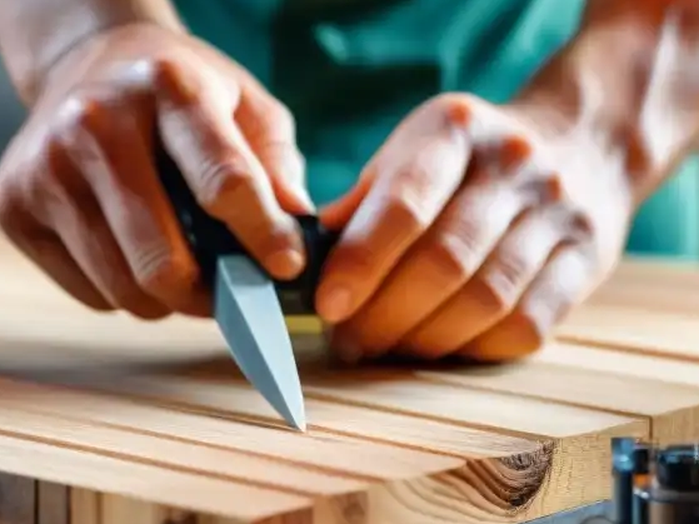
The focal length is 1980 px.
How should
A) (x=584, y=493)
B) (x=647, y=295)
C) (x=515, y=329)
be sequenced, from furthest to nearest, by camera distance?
(x=647, y=295), (x=515, y=329), (x=584, y=493)

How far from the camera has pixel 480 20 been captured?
145 centimetres

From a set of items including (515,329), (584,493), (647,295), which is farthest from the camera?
(647,295)

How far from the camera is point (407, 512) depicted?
74cm

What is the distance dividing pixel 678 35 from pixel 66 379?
0.42 m

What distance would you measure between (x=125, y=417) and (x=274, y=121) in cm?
20

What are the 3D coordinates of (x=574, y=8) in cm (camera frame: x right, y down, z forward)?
(17, -19, 150)

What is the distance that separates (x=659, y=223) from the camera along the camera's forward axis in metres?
1.47

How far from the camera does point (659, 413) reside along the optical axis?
0.86m

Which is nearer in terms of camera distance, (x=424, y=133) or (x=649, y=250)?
(x=424, y=133)

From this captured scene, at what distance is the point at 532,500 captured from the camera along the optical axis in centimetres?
79

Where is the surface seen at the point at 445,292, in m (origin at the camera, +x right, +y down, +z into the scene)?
(0.04, 0.01, 0.92)

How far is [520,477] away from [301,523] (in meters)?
0.12

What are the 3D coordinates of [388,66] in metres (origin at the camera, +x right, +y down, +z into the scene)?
(0.03, -0.14, 1.42)

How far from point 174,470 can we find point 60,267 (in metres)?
0.27

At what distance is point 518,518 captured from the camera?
78cm

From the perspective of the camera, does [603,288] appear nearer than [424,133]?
No

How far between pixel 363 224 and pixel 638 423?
0.16 m

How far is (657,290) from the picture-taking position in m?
1.20

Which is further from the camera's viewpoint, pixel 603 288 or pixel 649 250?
pixel 649 250

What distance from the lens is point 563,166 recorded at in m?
1.00

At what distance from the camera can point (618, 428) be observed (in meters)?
0.84

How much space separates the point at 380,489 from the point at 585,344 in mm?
326
